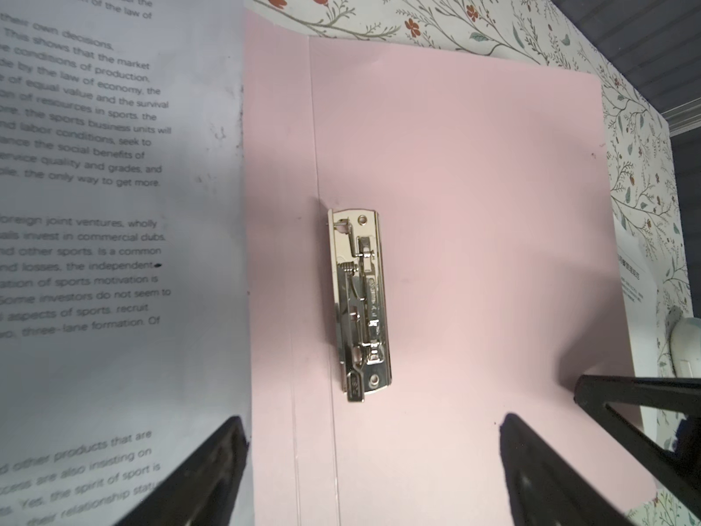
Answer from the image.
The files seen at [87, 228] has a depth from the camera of 13 centimetres.
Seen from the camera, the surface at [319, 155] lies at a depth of 17 centimetres.
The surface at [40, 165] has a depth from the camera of 12 centimetres.
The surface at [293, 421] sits 15 centimetres from the camera.
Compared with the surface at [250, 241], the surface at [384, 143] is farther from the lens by 3 centimetres.
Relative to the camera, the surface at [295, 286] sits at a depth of 16 centimetres.
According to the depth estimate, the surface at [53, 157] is 13 centimetres from the camera.
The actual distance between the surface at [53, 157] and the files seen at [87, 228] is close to 3 centimetres.
